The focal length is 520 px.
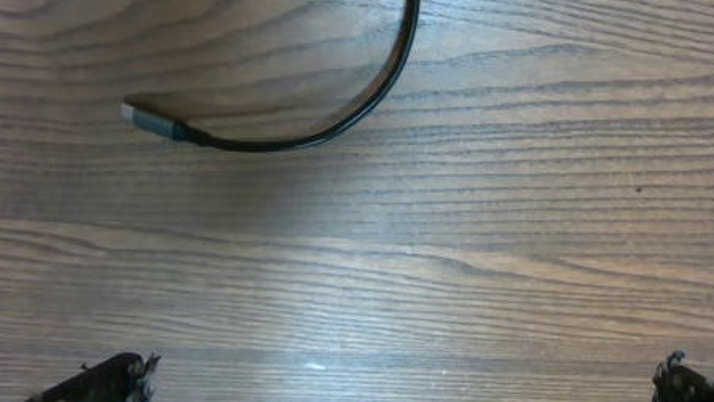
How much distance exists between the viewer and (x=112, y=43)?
24.6 centimetres

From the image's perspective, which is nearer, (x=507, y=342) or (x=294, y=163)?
(x=294, y=163)

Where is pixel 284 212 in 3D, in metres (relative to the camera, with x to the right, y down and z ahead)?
(-0.038, 0.006, 0.278)

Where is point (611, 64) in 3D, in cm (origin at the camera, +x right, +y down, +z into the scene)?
(13.4, -7.2, 26.1)

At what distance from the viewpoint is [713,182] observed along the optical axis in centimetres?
28.8

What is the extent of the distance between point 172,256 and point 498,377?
0.686 feet

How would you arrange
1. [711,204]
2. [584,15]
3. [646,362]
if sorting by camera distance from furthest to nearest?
[646,362] > [711,204] > [584,15]

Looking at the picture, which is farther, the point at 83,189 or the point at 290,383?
the point at 290,383

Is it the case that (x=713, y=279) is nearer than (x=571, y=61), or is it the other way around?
(x=571, y=61)

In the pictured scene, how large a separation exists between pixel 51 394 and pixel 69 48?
0.210 m

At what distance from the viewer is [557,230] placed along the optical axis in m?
0.292

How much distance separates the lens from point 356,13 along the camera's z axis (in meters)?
0.247

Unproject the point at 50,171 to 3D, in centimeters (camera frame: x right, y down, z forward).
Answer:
(-14.7, -1.4, 26.3)

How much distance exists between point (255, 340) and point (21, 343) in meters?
0.122

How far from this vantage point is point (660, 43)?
0.259 metres

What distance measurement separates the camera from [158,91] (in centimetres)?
25.4

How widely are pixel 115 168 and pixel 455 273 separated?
186 millimetres

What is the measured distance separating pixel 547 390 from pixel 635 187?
0.145m

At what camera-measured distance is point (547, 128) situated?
0.889ft

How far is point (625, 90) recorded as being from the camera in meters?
0.266

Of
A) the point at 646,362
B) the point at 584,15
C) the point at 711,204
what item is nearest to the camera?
the point at 584,15

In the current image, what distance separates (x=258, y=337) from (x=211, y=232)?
6.9 cm

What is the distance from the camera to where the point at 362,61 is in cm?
25.4
